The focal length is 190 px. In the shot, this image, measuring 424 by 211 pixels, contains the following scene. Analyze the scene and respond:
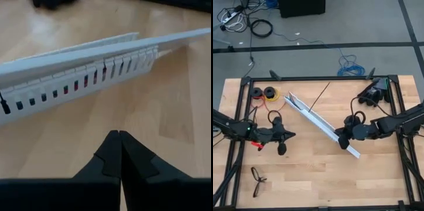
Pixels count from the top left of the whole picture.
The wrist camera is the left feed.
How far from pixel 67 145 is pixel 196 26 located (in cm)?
45.0

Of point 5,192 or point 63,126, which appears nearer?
point 5,192

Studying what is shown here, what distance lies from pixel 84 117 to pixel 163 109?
11.1 centimetres

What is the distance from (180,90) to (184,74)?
4.8 centimetres

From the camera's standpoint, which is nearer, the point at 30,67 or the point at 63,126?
the point at 30,67

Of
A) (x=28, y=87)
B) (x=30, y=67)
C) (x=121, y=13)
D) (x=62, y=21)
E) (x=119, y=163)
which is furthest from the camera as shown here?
(x=121, y=13)

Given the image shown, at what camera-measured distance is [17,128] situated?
221 millimetres

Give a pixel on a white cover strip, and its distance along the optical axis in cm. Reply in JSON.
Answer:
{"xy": [73, 56], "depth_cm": 20.3}

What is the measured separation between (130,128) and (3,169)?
14.8 centimetres

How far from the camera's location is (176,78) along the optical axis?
32.2cm

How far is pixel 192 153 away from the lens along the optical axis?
8.80 inches

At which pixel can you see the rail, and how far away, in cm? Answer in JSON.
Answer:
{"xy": [3, 105], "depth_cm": 21.0}

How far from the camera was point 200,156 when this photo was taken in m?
0.222

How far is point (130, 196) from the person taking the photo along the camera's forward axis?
7.9cm

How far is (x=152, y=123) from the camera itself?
0.248 meters

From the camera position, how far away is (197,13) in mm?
540

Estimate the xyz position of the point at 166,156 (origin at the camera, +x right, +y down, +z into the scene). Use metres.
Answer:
(0.070, 0.059, 0.217)

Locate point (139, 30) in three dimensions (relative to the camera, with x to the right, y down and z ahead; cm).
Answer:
(7.5, -16.6, 42.4)

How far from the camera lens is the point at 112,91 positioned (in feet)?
0.925
